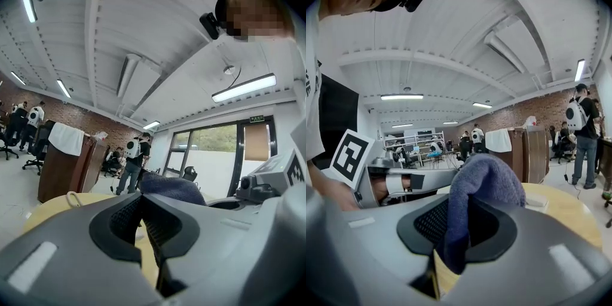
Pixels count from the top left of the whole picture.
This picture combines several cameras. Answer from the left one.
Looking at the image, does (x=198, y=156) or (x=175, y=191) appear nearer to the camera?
(x=175, y=191)

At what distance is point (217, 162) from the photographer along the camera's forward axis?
2187mm

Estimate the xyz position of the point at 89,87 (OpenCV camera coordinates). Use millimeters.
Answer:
(-2196, -2361, 2254)

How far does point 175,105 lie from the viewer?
259.2 cm

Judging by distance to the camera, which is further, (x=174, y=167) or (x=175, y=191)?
(x=174, y=167)

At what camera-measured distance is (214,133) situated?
2.467m

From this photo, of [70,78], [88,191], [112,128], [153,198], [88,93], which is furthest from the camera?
[112,128]

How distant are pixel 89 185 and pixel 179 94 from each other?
2.851 meters

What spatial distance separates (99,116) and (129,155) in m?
3.141

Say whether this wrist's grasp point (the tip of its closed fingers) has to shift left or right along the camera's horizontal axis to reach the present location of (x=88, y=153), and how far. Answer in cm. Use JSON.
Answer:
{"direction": "left", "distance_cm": 74.4}

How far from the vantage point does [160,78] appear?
69.01 inches

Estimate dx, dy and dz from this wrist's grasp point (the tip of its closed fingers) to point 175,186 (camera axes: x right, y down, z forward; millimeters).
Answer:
(38, -6, 3)

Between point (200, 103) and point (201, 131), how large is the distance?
0.996 m

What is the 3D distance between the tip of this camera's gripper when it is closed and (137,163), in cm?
191.5

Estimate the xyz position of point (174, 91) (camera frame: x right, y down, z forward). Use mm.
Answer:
(593, -1580, 2063)

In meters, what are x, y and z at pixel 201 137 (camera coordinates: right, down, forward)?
(1.623, -0.510, 2.835)

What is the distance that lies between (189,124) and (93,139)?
3.027m

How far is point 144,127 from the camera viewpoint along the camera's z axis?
12.824 ft

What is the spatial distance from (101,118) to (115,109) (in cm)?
77.3

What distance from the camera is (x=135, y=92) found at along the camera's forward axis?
78.54 inches

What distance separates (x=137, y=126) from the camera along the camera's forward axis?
441.1 cm

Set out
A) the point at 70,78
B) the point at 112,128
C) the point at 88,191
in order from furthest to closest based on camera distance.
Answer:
the point at 112,128
the point at 70,78
the point at 88,191

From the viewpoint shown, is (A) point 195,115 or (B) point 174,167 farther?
(B) point 174,167

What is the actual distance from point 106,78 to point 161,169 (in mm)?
3770

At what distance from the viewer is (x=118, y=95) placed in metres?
2.234

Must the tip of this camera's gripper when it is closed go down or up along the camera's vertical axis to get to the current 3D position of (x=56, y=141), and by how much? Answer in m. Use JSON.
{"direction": "up", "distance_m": 0.147}

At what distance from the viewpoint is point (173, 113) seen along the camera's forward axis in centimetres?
303.7
